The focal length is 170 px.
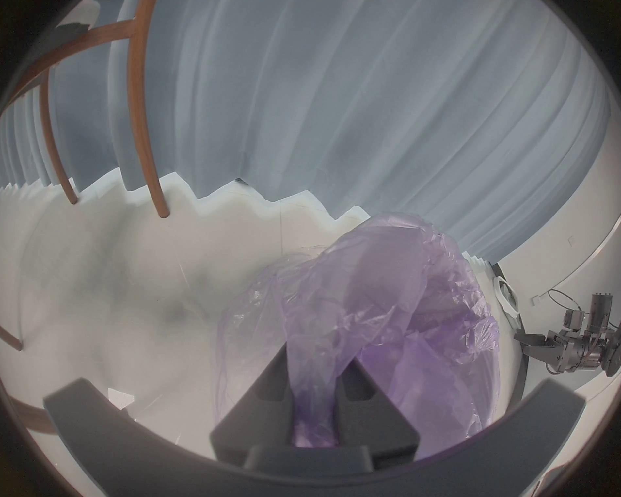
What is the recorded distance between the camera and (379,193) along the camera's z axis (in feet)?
1.71

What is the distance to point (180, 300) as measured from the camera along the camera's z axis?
255 millimetres

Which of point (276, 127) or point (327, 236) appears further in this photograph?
point (327, 236)

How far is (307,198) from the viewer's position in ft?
1.67

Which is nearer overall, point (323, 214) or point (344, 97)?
point (344, 97)

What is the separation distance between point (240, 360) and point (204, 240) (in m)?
0.26

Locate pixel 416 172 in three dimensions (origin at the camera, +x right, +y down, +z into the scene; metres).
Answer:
(0.308, -0.220, 0.417)

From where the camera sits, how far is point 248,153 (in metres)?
0.33

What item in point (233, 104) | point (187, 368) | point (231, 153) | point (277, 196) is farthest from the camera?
point (277, 196)

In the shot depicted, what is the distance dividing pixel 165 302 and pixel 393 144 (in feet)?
1.78

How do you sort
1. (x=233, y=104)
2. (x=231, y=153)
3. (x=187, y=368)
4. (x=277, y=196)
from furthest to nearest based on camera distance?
1. (x=277, y=196)
2. (x=231, y=153)
3. (x=233, y=104)
4. (x=187, y=368)

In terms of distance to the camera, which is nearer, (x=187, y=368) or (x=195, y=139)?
(x=187, y=368)

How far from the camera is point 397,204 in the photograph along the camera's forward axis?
1.622 feet

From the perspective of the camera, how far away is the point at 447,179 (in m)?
0.45

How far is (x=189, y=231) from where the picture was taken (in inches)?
13.34

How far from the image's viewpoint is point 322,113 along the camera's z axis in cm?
31.4

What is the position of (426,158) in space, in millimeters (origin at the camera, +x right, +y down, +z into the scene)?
(322, -251, 379)

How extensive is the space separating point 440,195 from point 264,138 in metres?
0.60

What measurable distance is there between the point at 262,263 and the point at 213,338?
185 millimetres

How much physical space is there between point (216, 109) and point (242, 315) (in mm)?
406

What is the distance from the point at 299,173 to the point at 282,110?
0.18m

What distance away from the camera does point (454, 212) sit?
54.0cm

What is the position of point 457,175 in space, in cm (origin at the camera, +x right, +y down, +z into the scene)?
(48.9, -24.4, 42.4)
